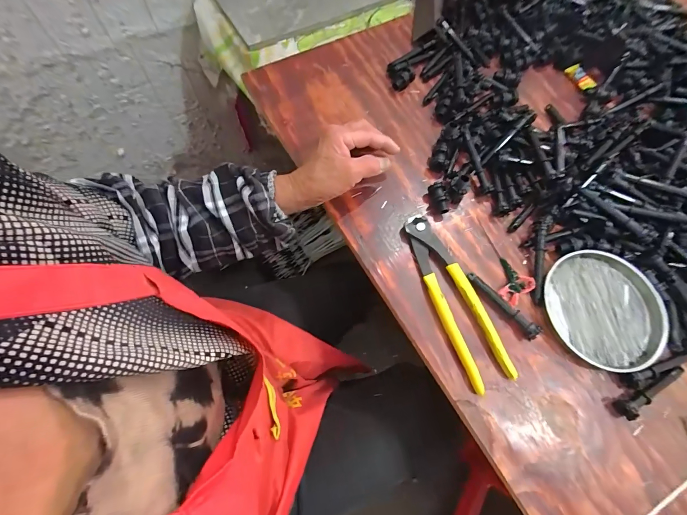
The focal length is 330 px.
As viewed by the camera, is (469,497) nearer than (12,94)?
No

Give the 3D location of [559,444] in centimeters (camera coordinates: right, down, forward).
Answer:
(21.8, 18.9, 33.0)

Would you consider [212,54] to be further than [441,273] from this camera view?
Yes

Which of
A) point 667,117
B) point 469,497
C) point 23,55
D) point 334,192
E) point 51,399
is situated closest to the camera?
point 51,399

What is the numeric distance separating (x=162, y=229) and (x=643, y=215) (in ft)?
1.802

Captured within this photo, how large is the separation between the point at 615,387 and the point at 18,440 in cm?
48.2

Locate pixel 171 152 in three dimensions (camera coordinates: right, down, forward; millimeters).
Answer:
(-423, -258, 824)

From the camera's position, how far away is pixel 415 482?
3.097 ft

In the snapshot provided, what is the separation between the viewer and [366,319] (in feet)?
2.259

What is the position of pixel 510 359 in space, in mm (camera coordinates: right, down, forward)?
(179, 109, 351)

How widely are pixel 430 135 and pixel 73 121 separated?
26.57 inches

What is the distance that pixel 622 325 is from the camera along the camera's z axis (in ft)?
1.227

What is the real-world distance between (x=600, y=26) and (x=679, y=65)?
12.8 centimetres

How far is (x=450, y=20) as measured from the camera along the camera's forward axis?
532 millimetres

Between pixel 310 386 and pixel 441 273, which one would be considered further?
pixel 310 386

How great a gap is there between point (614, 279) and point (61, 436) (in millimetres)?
512

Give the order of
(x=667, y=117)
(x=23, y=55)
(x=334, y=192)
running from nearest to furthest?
(x=334, y=192) < (x=667, y=117) < (x=23, y=55)

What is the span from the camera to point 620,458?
330mm

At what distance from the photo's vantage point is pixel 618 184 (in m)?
0.399

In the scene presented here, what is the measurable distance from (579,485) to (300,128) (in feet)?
1.695

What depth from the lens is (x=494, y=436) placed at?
12.98 inches

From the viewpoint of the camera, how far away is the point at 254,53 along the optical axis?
52.6cm

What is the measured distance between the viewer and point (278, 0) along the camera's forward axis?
55.8cm
